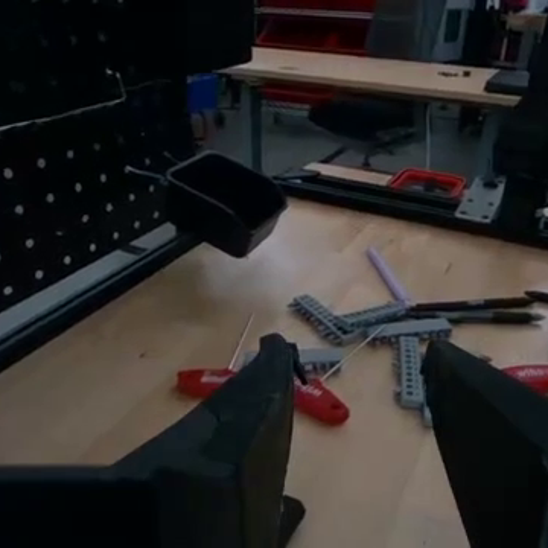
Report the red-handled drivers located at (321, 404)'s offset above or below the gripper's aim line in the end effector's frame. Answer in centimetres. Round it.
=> 17 cm down
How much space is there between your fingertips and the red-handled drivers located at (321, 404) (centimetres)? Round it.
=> 28 cm
